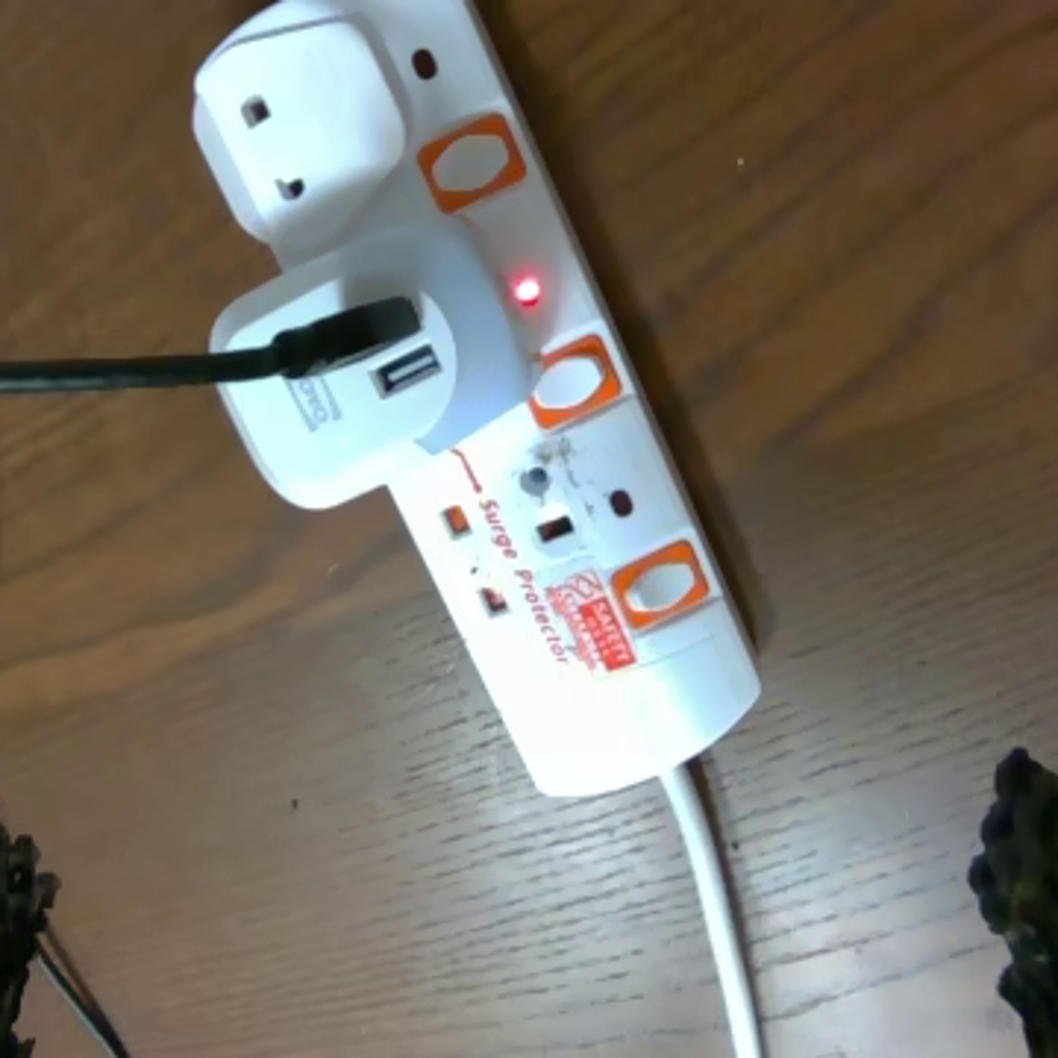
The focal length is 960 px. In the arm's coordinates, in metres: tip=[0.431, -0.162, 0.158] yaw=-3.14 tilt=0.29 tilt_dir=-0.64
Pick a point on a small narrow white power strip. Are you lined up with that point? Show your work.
Small narrow white power strip: pixel (357, 121)
Going straight down, the gripper lands at: (612, 523)
Gap right in the picture ≈ -0.059 m
Gap up in the picture ≈ 0.091 m
Picture right, in the arm's axes = (cos(yaw), sin(yaw)) = (cos(-3.14), sin(-3.14)) = (-1.000, -0.002)
Picture up, in the arm's axes = (-sin(yaw), cos(yaw)) = (0.002, -1.000)
Move = gap right × picture right + gap up × picture up = -0.059 × (-1.000, -0.002) + 0.091 × (0.002, -1.000) = (0.059, -0.091) m
Target = tip + move = (0.431, -0.162) + (0.059, -0.091) = (0.490, -0.253) m
Distance to move = √(0.059² + (-0.091)²) = 0.108 m
Lined up (within 0.02 m)? 0.108 ≥ 0.02, so no
